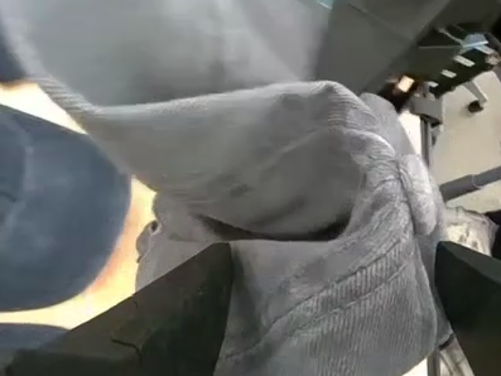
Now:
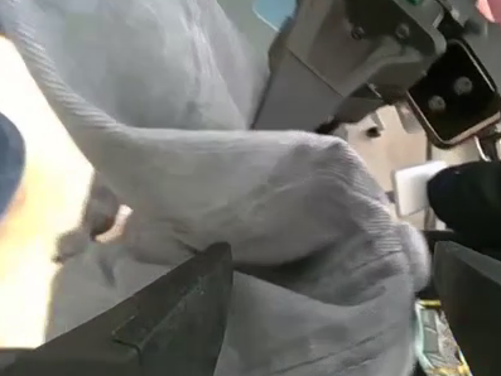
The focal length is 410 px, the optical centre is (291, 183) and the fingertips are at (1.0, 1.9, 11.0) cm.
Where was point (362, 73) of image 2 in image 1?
[430, 10]
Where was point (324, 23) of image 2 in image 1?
out of view
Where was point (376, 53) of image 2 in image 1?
out of view
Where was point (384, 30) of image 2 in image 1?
out of view
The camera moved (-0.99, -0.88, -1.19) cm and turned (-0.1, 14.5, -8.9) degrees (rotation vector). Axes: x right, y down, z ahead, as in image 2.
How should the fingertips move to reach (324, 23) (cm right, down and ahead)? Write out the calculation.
Match in image 1: out of view, so can't triangulate
Depth by eye ≈ 15.6 cm
Right of the camera = (x − centre x) × depth ÷ focal length = (324 − 291) × 15.6 ÷ 410 = 1.3 cm
Down from the camera = (y − centre y) × depth ÷ focal length = (23 − 183) × 15.6 ÷ 410 = -6.1 cm
From the fingertips = (right, down, depth) − fingertips = (1.3, -6.1, 15.6) − (1.0, 1.9, 11.0) = (0.3, -8.0, 4.6) cm
Between the fingers? no
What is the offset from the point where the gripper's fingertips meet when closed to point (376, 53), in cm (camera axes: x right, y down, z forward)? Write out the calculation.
Match in image 1: out of view, so can't triangulate
Depth by eye ≈ 16.1 cm
Right of the camera = (x − centre x) × depth ÷ focal length = (376 − 291) × 16.1 ÷ 410 = 3.3 cm
Down from the camera = (y − centre y) × depth ÷ focal length = (53 − 183) × 16.1 ÷ 410 = -5.1 cm
From the fingertips = (right, down, depth) − fingertips = (3.3, -5.1, 16.1) − (1.0, 1.9, 11.0) = (2.3, -7.0, 5.1) cm
Between the fingers? no
